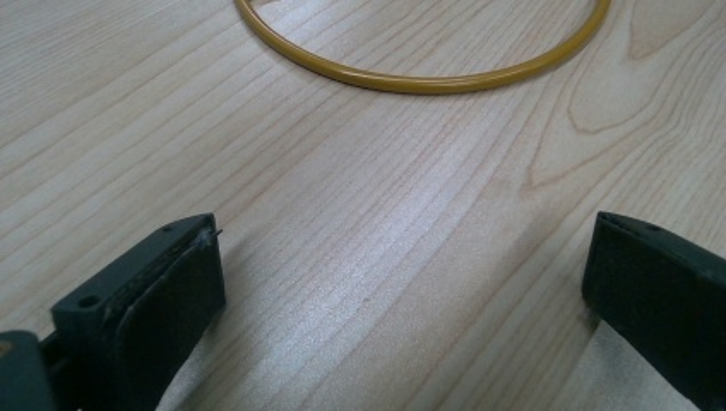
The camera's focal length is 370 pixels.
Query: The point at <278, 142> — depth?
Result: 0.119 metres
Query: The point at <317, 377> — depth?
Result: 0.090 metres
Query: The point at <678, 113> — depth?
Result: 0.122 metres
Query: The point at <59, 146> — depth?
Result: 0.118 metres
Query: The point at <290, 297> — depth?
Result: 0.098 metres
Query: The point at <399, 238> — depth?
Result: 0.104 metres
